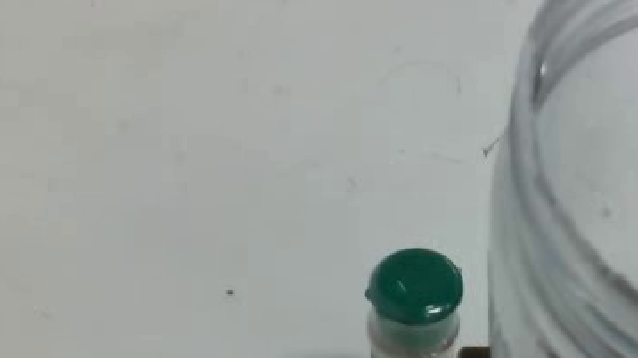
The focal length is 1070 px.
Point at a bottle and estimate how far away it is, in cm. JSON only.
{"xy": [414, 291], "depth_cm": 41.7}
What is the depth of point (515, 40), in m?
0.66
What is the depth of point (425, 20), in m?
0.66
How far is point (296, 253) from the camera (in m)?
0.55
